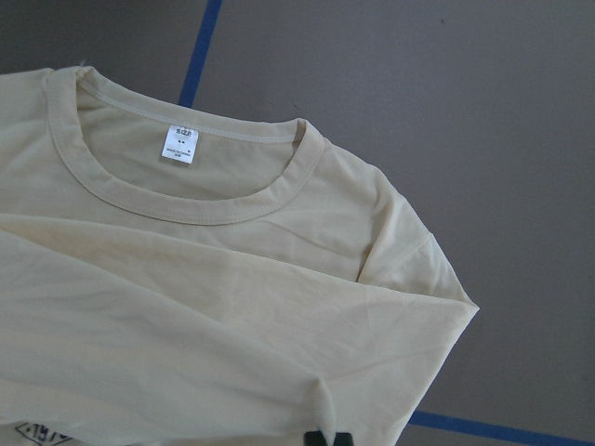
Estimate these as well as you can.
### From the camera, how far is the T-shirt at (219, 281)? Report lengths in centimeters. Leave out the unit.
29.9

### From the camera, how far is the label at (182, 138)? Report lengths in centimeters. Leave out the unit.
30.7

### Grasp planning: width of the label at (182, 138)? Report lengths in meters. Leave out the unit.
0.022

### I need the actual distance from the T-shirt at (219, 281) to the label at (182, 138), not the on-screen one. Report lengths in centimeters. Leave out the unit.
10.4

